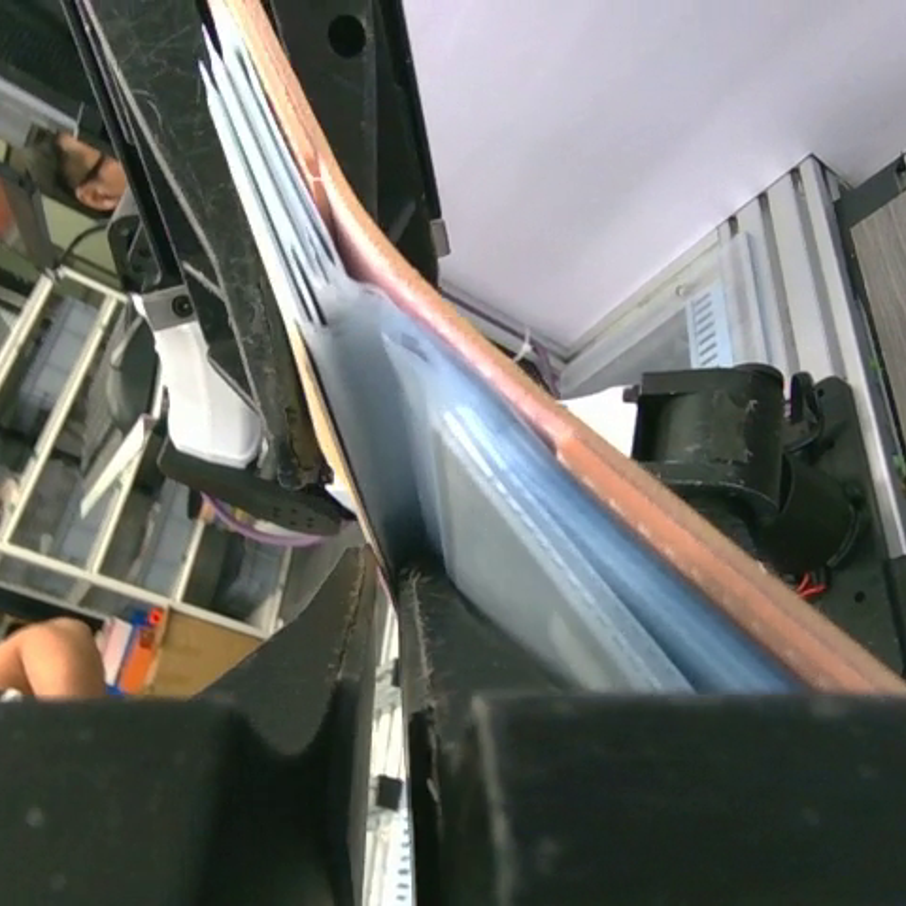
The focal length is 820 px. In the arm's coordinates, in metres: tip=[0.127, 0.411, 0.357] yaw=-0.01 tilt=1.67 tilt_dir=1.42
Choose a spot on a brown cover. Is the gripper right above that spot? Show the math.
Brown cover: at (820, 646)
Where the gripper would land: right of the picture
Error right in the picture: about 0.069 m, ignoring height (the point only appears left of the landing spot because of the viewpoint)
Error up in the picture: about -0.064 m
Picture right, in the arm's axes = (cos(yaw), sin(yaw)) = (cos(-0.01), sin(-0.01)) = (1.000, -0.010)
Picture up, in the arm's axes = (-sin(yaw), cos(yaw)) = (0.010, 1.000)
Move = error right * picture right + error up * picture up = 0.069 * (1.000, -0.010) + (-0.064) * (0.010, 1.000) = (0.068, -0.065) m
New position = tip + move = (0.127, 0.411) + (0.068, -0.065) = (0.195, 0.346) m
Length of the move = sqrt(0.068^2 + (-0.065)^2) = 0.094 m
Lined up (within 0.02 m)? 0.094 >= 0.02, so no
